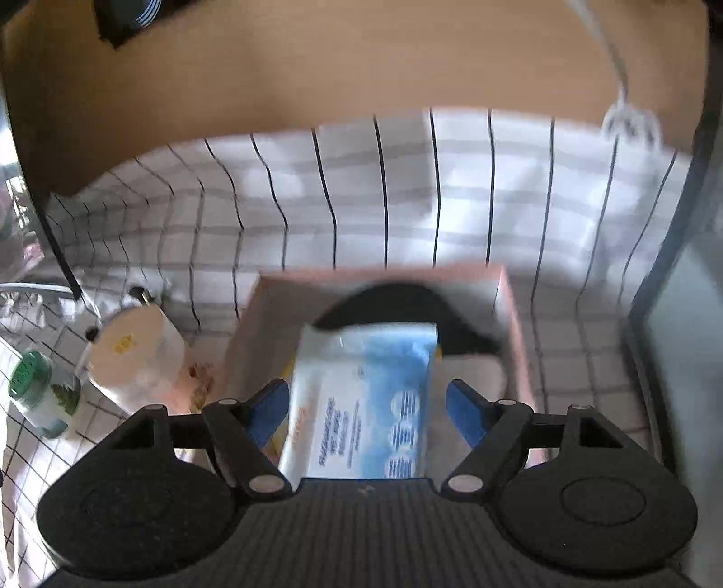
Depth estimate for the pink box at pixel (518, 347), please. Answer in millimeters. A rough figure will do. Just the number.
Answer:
208
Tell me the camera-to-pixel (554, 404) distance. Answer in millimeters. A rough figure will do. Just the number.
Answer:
224
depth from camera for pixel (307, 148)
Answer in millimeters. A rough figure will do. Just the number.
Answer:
240
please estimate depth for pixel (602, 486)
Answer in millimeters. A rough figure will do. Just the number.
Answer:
48
